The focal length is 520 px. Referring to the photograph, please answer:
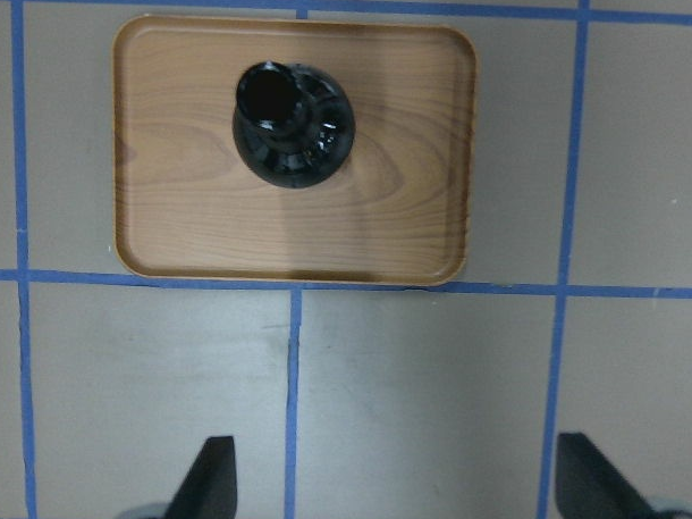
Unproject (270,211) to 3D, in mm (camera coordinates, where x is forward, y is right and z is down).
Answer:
(467, -67, -42)

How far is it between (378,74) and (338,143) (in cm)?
17.9

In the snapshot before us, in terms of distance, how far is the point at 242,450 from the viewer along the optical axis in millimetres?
496

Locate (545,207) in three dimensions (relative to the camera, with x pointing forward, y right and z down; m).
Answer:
(0.470, 0.179, -0.047)

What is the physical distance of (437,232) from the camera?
0.469 meters

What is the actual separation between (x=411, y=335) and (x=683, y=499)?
1.029 ft

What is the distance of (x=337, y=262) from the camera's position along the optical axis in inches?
18.62

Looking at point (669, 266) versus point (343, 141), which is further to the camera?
point (669, 266)

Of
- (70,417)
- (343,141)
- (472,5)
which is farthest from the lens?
(70,417)

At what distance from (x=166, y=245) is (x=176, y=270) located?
0.024 meters

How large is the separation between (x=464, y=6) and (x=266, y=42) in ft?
0.571

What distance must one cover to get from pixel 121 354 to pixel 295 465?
19.1 centimetres

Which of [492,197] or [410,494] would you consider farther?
[410,494]

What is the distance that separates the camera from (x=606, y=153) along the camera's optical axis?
46.4 cm

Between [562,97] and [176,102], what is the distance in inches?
13.30

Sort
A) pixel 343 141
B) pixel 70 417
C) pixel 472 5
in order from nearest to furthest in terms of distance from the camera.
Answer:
pixel 343 141 → pixel 472 5 → pixel 70 417

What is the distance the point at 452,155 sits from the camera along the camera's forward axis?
46.2cm

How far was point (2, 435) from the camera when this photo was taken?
49.4 cm

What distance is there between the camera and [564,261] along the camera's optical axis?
0.475 metres

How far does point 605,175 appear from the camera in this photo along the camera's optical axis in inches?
18.37

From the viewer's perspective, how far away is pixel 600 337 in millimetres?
484

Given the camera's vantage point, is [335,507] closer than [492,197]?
No

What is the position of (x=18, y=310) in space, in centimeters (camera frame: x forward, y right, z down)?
(48.0, -29.7, 4.6)
